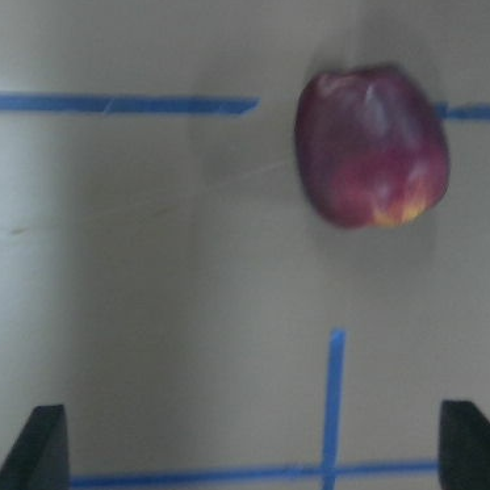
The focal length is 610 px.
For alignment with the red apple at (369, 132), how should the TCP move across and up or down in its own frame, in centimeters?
Go 6.7 centimeters right and 7.3 centimeters up.
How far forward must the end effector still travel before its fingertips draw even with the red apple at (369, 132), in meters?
Around 0.141 meters to go.
